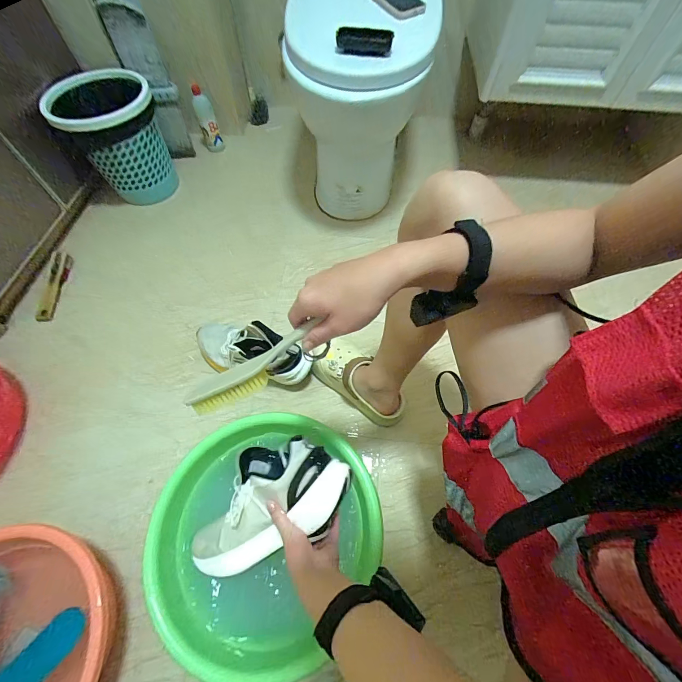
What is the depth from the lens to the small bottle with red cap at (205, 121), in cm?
110.8
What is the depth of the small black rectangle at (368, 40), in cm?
64.6
